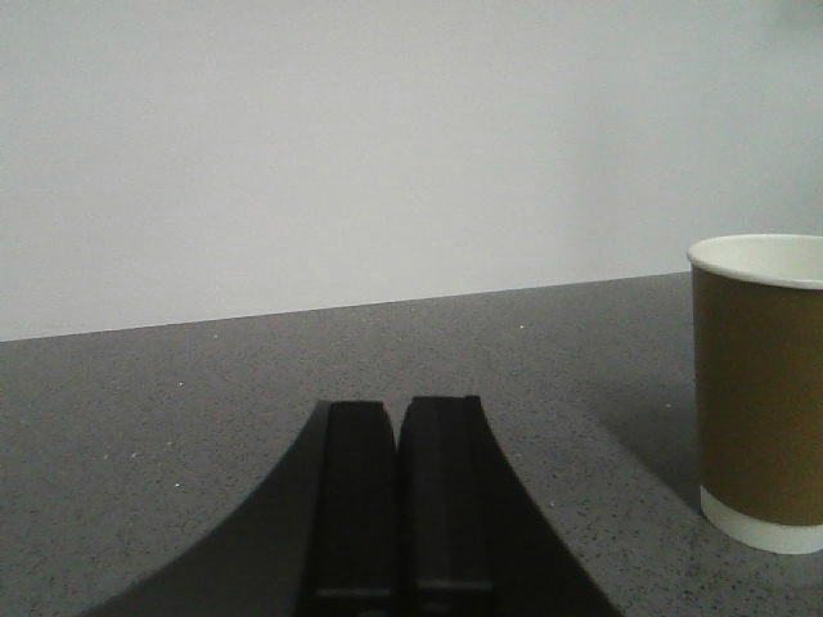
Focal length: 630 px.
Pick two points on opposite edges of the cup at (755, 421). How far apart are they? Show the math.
Actual size ≈ 15.3 cm
Edge pixels: (755, 234), (755, 548)
Size in pixels = 548 - 234 = 314 px
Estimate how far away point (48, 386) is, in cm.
52.6
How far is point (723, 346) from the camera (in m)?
0.285
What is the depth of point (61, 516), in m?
0.350
